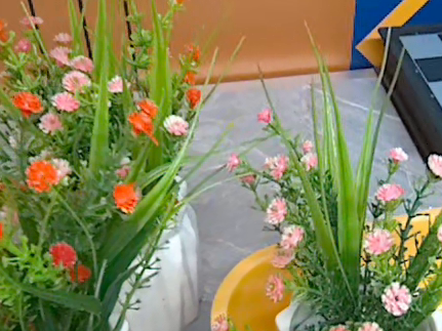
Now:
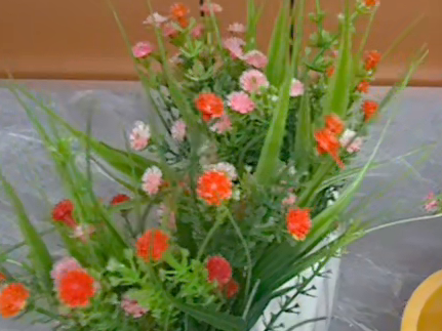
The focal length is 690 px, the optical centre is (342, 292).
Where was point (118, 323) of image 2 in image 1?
out of view
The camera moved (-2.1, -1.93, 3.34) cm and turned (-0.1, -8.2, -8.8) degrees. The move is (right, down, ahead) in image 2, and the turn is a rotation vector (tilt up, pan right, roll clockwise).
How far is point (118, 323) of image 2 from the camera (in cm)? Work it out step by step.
Same point in image 1: out of view, so can't triangulate
Estimated depth: about 21.4 cm
